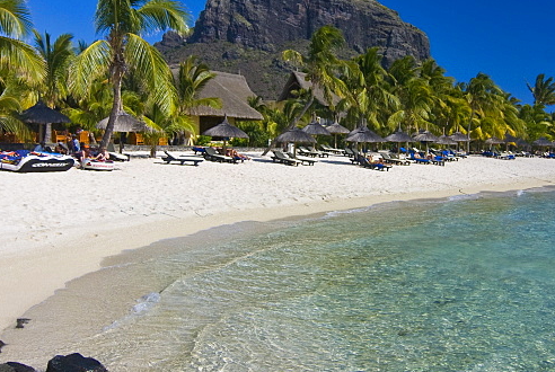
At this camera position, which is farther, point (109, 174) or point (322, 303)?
point (109, 174)

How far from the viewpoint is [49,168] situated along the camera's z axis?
15.7 metres

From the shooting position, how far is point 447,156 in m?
38.4

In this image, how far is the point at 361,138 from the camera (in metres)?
29.4

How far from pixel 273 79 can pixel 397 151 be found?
4091cm

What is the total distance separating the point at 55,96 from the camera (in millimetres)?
25530

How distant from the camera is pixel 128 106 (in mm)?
25795

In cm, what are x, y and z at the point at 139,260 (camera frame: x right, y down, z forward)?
(-209, 113, 852)

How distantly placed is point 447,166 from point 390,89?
334 inches

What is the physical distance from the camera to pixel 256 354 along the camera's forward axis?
514 cm

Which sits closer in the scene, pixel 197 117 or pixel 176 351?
pixel 176 351

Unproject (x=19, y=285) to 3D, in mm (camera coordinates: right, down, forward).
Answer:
(-3067, 1181, 6795)

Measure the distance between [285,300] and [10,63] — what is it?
13.4 meters

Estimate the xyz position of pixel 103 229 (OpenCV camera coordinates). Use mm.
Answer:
(-3233, 793, 10447)

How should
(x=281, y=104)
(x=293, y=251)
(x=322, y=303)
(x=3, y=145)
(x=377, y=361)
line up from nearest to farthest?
(x=377, y=361)
(x=322, y=303)
(x=293, y=251)
(x=3, y=145)
(x=281, y=104)

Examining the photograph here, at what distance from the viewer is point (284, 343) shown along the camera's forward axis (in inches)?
214

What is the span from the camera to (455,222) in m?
14.0

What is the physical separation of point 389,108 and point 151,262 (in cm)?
3094

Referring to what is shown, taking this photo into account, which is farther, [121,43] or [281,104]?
[281,104]

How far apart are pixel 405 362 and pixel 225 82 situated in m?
35.4

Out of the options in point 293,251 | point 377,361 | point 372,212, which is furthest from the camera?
point 372,212

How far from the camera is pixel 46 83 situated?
79.8 ft

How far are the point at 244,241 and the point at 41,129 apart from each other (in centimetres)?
1835
